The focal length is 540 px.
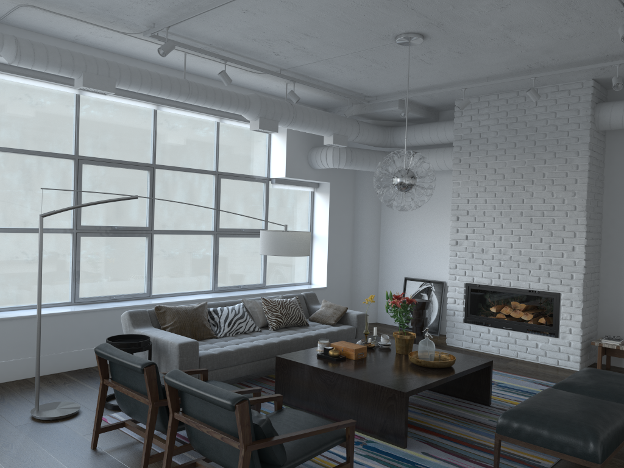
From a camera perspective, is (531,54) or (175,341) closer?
(175,341)

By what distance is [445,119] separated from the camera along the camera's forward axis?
307 inches

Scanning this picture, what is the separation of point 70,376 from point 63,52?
2.96 meters

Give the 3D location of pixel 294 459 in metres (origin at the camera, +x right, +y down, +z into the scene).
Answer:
(-0.10, 1.22, 2.92)

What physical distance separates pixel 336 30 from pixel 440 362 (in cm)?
294

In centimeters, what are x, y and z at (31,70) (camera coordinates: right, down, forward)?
(-270, -158, 521)

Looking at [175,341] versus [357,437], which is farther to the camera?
[175,341]

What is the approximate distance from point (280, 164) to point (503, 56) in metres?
3.30

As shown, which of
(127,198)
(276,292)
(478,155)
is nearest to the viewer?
(127,198)

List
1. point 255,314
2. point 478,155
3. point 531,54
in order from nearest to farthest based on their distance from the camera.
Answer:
point 531,54, point 255,314, point 478,155

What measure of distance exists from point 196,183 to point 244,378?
20.4 m

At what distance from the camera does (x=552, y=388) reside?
147 inches

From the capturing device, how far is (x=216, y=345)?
16.3 ft

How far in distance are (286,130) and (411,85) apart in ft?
6.07

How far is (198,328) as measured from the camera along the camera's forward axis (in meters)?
5.12

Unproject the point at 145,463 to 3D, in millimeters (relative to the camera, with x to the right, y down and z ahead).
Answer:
(-974, 1341, 3158)

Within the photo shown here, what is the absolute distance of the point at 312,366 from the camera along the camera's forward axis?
4302 millimetres

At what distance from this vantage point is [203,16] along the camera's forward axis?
177 inches

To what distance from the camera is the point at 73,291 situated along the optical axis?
5.69 meters

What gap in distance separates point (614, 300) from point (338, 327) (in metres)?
3.25

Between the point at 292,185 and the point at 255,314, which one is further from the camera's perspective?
the point at 292,185

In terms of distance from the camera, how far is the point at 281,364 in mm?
4546

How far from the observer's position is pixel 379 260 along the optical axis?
8563 mm
